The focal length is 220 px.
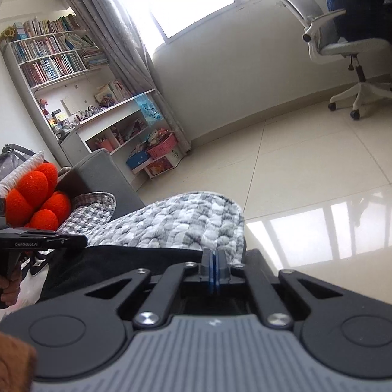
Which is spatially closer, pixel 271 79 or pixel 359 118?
pixel 359 118

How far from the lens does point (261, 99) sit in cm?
178.4

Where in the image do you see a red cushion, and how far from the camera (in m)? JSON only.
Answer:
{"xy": [37, 199], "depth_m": 0.674}

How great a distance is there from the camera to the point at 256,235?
0.778 m

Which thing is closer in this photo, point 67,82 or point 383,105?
point 383,105

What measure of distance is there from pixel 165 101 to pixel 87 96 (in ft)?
2.495

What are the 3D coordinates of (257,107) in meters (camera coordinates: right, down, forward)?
(0.529, -0.794, 1.837)

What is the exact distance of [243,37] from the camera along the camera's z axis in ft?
4.928

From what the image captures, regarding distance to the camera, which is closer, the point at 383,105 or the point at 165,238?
the point at 165,238

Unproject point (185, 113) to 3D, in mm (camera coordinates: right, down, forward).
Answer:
(-106, -799, 2080)

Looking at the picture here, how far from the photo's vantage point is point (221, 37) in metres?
1.552

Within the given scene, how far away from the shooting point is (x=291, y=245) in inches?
25.31

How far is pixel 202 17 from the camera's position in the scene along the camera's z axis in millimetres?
1514

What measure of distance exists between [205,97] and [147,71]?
61.1 centimetres

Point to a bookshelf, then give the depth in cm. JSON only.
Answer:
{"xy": [61, 63], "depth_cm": 140.8}

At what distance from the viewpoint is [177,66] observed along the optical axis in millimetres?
1824

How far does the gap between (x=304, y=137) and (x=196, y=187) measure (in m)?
0.749

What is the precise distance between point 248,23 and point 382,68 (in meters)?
1.204

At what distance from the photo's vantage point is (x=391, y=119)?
0.835m
